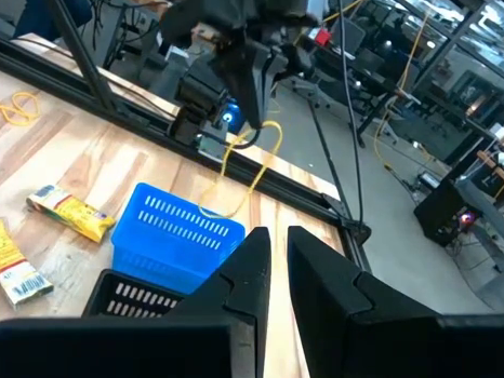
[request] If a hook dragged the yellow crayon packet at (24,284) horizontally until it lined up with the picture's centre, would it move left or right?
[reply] right
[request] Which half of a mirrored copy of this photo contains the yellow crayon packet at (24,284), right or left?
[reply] right
